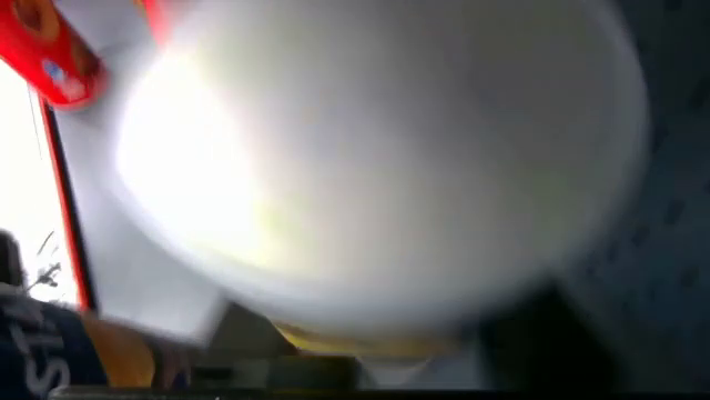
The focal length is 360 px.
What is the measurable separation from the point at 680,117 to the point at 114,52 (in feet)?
1.572

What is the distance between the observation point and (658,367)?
20.0 cm

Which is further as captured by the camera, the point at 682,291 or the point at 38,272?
the point at 38,272

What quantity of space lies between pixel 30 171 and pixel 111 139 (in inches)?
3.04

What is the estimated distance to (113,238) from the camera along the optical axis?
0.281 m

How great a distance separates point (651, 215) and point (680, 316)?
0.060 m

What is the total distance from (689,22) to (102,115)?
42.0cm

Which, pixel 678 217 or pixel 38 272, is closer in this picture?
pixel 678 217

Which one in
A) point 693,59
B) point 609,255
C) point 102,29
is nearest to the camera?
point 693,59

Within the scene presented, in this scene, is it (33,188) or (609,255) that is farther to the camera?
(33,188)

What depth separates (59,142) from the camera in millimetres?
341

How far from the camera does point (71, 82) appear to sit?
0.348m

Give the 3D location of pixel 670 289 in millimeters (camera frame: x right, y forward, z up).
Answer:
(160, 185, -44)

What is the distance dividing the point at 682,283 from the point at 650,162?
0.065 meters

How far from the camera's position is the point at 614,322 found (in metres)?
0.214

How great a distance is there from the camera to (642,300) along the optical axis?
202 millimetres

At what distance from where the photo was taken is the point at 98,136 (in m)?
0.338

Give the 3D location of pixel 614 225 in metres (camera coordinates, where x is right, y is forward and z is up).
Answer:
(0.140, 0.196, -0.013)

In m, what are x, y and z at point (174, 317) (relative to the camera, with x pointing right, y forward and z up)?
(-0.118, 0.245, -0.077)

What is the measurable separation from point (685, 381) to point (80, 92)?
510 millimetres

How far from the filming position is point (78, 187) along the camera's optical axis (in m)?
0.310

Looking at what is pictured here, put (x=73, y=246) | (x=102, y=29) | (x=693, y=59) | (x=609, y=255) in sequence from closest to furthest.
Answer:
(x=693, y=59)
(x=609, y=255)
(x=73, y=246)
(x=102, y=29)

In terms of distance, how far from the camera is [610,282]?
8.50 inches
